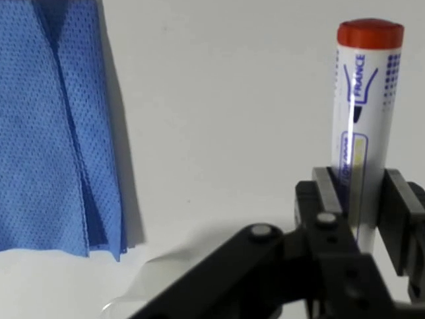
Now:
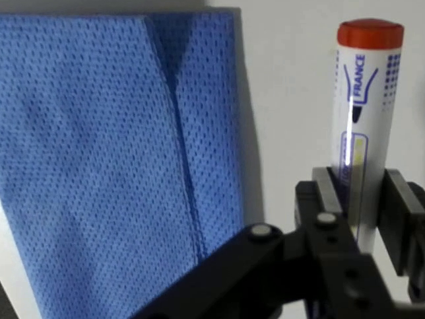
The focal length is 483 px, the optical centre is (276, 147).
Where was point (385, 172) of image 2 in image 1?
on the gripper
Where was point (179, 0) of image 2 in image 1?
out of view
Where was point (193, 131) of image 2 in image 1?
[72, 82]
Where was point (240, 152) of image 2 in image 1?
[108, 98]
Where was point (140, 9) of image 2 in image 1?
out of view
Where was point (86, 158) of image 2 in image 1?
out of view
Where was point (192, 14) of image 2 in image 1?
out of view
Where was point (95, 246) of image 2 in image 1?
out of view
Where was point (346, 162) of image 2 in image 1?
moved
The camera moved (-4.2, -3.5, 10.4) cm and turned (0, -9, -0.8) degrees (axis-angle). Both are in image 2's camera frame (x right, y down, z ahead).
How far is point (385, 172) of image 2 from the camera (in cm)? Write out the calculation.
Match in image 1: it moves with the camera, so can't triangulate
Depth: about 16.1 cm
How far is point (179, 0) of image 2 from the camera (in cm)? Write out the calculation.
Match in image 1: out of view, so can't triangulate
Depth: about 20.1 cm
